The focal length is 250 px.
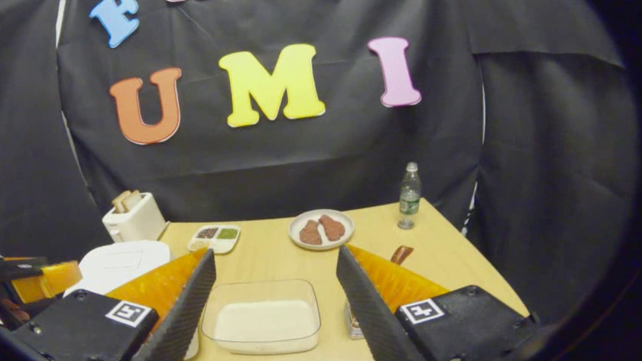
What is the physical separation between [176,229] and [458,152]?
123.3cm

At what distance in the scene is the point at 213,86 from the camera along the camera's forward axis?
764 mm

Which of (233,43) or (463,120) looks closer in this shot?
(233,43)

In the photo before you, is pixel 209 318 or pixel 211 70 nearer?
pixel 209 318

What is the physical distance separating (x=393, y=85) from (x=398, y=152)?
0.299 metres

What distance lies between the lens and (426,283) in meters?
0.101

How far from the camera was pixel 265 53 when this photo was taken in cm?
76.7

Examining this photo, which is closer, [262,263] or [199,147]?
[262,263]

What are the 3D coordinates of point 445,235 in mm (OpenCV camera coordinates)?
(392, 199, 673)

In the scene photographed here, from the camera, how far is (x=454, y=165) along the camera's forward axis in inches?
39.87

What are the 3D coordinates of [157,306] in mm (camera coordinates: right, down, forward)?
(-61, 61, 71)

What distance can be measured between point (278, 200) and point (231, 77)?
0.556 m

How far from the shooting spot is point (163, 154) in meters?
0.804

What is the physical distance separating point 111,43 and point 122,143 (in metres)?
0.487

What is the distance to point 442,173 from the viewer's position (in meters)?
1.019

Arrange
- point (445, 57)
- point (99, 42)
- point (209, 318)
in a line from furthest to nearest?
point (445, 57) → point (99, 42) → point (209, 318)

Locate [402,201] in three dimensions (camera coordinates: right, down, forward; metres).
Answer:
(0.246, 0.074, 0.710)

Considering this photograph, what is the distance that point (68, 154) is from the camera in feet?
1.837

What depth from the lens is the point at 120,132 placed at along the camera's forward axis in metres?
0.719

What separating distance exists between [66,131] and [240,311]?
97.6cm

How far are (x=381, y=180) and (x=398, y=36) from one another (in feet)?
2.188

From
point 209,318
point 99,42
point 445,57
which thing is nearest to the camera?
point 209,318

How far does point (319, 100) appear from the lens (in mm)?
855
